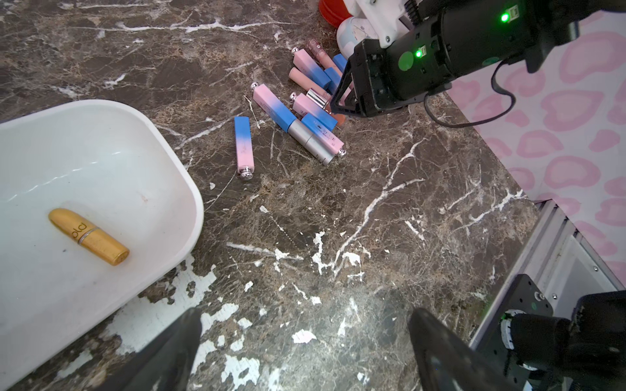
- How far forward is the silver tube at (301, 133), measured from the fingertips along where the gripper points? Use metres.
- 0.248 metres
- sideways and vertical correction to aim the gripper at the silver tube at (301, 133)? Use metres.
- 0.008 metres to the left, then 0.019 metres up
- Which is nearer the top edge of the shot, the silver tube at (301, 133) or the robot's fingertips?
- the silver tube at (301, 133)
